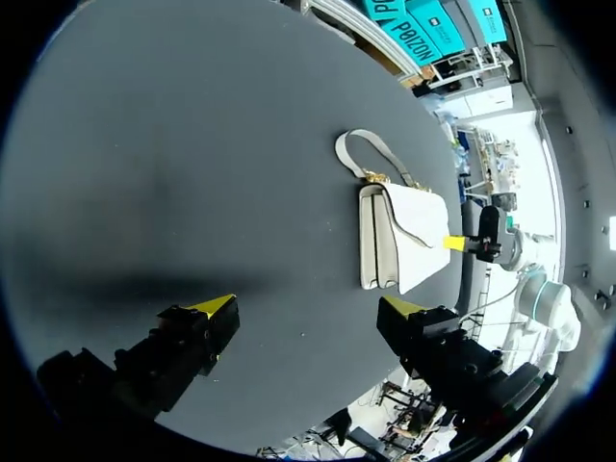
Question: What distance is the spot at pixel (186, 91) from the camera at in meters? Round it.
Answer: 0.13 m.

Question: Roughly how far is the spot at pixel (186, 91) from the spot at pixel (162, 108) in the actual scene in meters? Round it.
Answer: 0.03 m.

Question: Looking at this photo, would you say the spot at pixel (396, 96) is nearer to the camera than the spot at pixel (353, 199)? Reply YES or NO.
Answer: NO.

